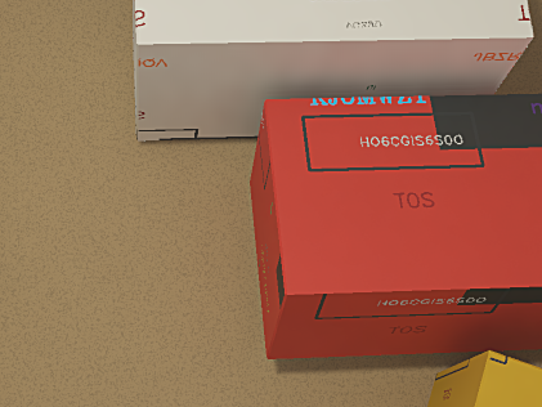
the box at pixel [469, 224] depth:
16.4 in.
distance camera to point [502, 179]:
16.8 in.
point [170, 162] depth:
19.3 in.
